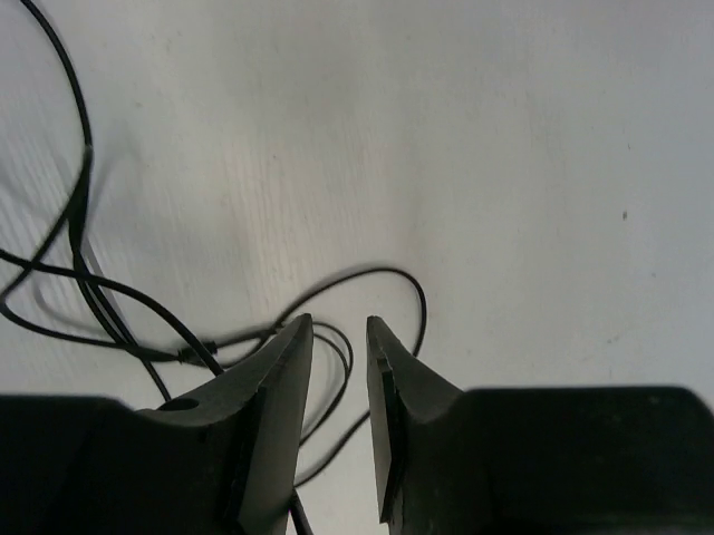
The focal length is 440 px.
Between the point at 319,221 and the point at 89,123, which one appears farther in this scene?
the point at 319,221

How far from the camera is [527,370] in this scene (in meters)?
0.364

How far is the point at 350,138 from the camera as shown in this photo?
0.260 meters

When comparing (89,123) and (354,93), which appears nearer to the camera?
(89,123)

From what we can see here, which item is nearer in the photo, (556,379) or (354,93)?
(354,93)

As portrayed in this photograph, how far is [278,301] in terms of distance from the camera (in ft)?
0.870

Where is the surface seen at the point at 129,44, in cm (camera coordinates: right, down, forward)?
(-10.9, -11.0, 20.7)

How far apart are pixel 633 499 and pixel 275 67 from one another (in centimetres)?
24.9

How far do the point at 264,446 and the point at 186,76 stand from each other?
20.7cm

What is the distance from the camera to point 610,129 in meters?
0.340

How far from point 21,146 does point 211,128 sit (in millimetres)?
85

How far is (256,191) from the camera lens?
0.245m

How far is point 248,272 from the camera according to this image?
10.00 inches

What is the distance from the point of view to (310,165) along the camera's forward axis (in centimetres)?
25.4

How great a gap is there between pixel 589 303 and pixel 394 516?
35.7cm

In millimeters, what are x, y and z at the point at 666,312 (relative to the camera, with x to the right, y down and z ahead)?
(303, 38, 423)

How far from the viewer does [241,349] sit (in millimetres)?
263
